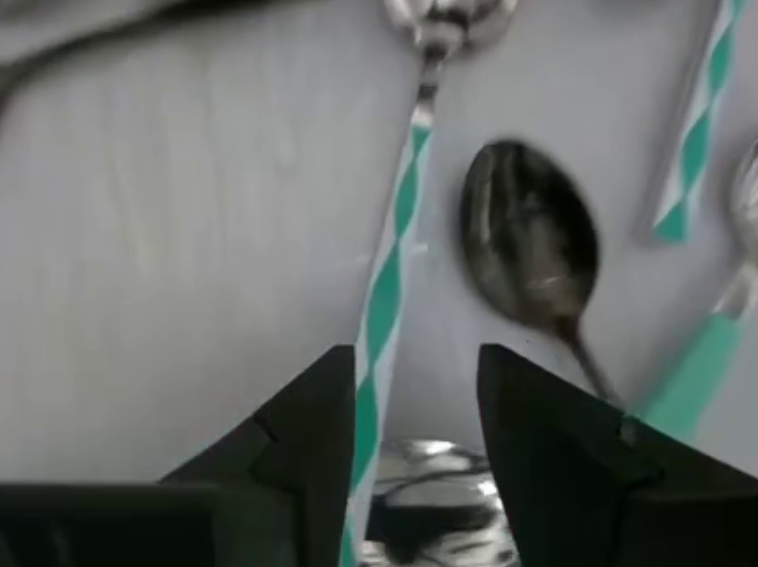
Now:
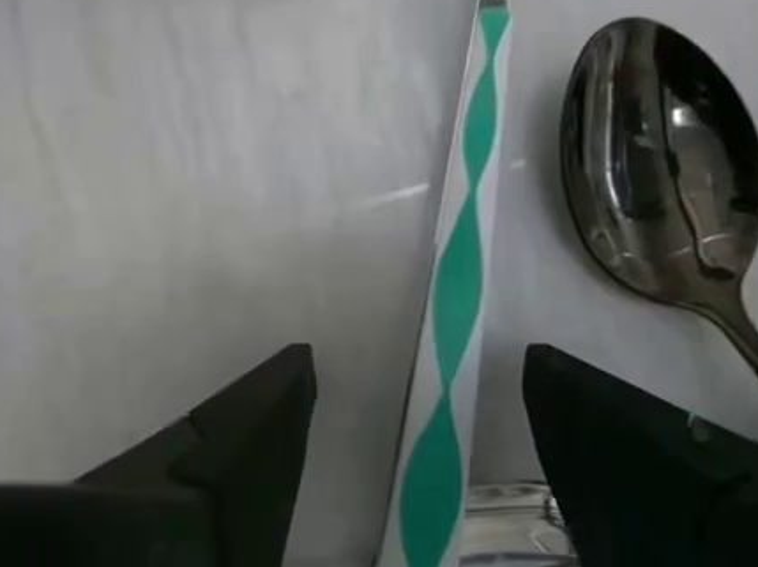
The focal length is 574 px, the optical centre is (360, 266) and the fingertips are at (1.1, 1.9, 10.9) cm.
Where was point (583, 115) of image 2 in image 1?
[471, 201]
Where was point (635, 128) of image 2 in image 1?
[504, 208]
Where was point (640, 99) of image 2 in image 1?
[508, 192]
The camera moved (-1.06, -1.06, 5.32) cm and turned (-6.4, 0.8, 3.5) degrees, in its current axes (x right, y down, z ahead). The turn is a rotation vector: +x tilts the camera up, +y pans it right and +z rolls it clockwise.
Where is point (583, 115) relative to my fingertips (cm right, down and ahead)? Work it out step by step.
In image 1: (471, 201)
Lens distortion: small
With the camera's turn undone = (471, 201) rotated by (6.4, -0.8, -3.5) degrees = (459, 129)
Disparity in x = 459 - 583 = -124 px
Pixels from centre = 459 - 360 = 99 px
Depth = (focal length * move right - pixels from centre * move ahead) / disparity = (574 * (-1.06) - 99 * 5.32) / (-124) = (-608.44 - 526.68) / (-124) = -1135.12 / (-124) = 9.2 cm
Right of the camera = (x - centre x) * depth / focal length = (583 - 360) * 9.2 / 574 = 3.6 cm
Down from the camera = (y - centre y) * depth / focal length = (115 - 266) * 9.2 / 574 = -2.4 cm
Offset = (right, down, depth) - fingertips = (3.6, -2.4, 9.2) - (1.1, 1.9, 10.9) = (2.5, -4.3, -1.7) cm
If I closed now, would that point be between the fingertips? no
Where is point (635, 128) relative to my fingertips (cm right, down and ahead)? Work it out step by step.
In image 1: (504, 208)
Lens distortion: small
With the camera's turn undone = (504, 208) rotated by (6.4, -0.8, -3.5) degrees = (492, 134)
Disparity in x = 492 - 635 = -143 px
Pixels from centre = 492 - 360 = 132 px
Depth = (focal length * move right - pixels from centre * move ahead) / disparity = (574 * (-1.06) - 132 * 5.32) / (-143) = (-608.44 - 702.24) / (-143) = -1310.68 / (-143) = 9.2 cm
Right of the camera = (x - centre x) * depth / focal length = (635 - 360) * 9.2 / 574 = 4.4 cm
Down from the camera = (y - centre y) * depth / focal length = (128 - 266) * 9.2 / 574 = -2.2 cm
Offset = (right, down, depth) - fingertips = (4.4, -2.2, 9.2) - (1.1, 1.9, 10.9) = (3.3, -4.1, -1.7) cm
If I closed now, would that point be between the fingertips? no
